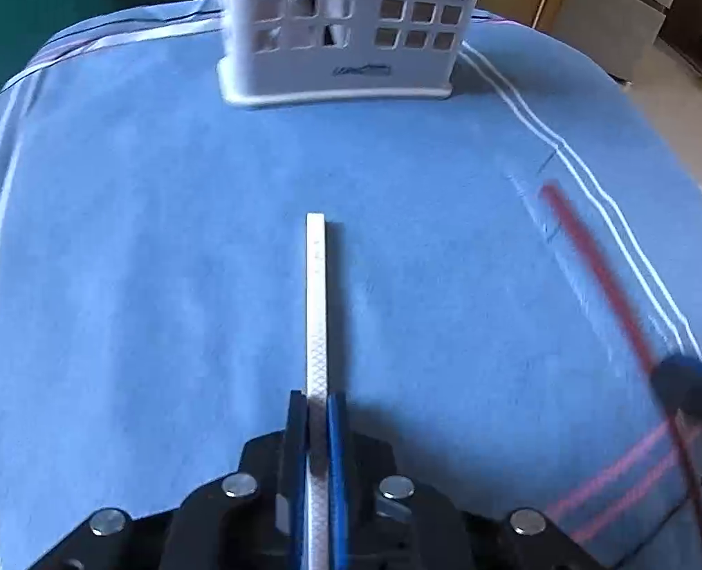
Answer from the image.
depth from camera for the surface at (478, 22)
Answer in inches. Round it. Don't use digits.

twelve inches

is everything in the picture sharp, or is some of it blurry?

some of it is blurry, especially the reddish stick over on the right.

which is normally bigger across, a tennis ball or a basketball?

a basketball is normally bigger across.

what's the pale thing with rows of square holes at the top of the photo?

it's a plastic basket or holder.

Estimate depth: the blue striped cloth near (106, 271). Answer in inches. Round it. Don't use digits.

six inches

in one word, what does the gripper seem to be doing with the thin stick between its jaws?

grasping

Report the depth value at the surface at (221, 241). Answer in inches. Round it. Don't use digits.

six inches

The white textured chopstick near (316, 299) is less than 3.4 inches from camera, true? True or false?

false

